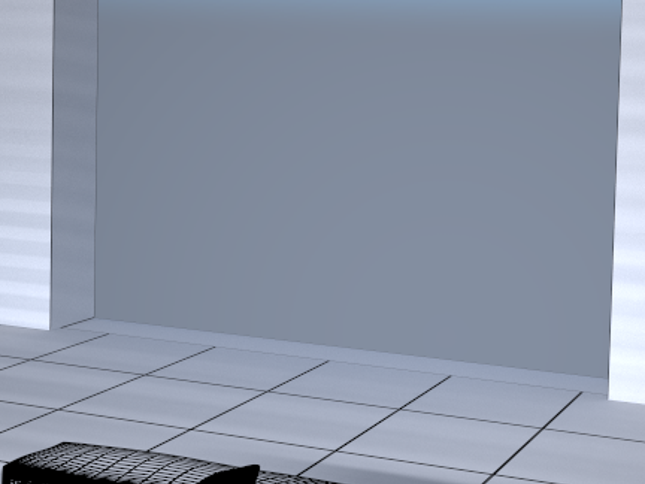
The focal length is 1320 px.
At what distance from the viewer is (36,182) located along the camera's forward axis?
671 centimetres

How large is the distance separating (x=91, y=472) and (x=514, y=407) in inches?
111

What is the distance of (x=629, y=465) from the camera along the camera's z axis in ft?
15.4

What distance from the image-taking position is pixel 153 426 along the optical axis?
517cm

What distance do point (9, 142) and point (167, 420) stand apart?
7.04ft

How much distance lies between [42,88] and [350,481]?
9.83 feet

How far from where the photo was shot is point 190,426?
517 centimetres

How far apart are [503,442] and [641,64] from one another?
1639 millimetres

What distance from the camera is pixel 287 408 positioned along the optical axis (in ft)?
17.8

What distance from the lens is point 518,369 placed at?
239 inches

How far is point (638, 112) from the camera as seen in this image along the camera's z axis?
534cm

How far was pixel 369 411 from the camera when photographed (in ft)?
17.6

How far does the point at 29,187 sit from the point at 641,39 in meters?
3.17

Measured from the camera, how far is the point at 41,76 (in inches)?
261

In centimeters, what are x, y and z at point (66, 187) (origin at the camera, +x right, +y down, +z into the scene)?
(-128, -28, 677)

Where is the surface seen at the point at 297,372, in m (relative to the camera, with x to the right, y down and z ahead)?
(-0.10, 0.58, 5.98)

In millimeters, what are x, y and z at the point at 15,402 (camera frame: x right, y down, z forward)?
(-1216, 631, 5488)

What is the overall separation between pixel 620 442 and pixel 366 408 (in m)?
1.05
